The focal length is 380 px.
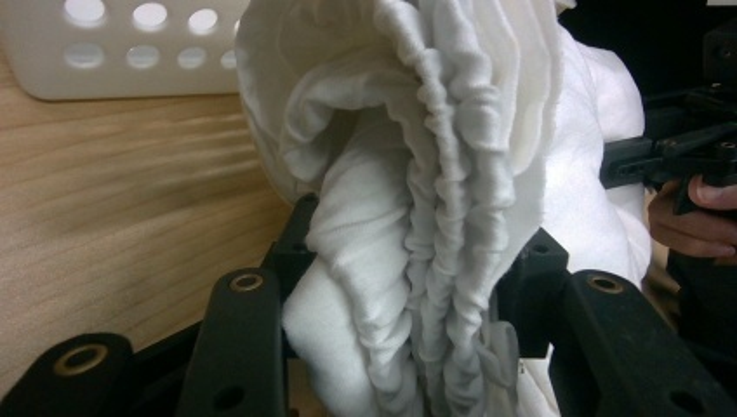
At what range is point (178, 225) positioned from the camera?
0.129 metres

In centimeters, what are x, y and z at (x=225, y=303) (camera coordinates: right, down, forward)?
(-2.4, 1.6, 6.4)

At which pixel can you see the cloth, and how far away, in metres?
(435, 174), 0.065 metres

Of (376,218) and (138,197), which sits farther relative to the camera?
(138,197)

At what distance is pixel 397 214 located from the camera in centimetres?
7.2

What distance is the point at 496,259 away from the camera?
6.4cm

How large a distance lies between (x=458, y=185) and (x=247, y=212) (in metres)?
0.106

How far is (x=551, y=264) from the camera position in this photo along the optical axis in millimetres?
72

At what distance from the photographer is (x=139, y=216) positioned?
0.123 m

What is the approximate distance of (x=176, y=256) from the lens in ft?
0.408

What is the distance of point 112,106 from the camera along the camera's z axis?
0.442 ft

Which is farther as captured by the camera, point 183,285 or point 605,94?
point 605,94

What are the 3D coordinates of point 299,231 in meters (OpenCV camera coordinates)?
(-0.015, 0.005, 0.084)

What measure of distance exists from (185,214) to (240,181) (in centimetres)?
2.6

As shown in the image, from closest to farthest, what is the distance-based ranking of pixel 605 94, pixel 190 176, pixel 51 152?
pixel 51 152
pixel 190 176
pixel 605 94

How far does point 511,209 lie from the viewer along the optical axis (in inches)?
2.52

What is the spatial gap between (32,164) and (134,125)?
33mm
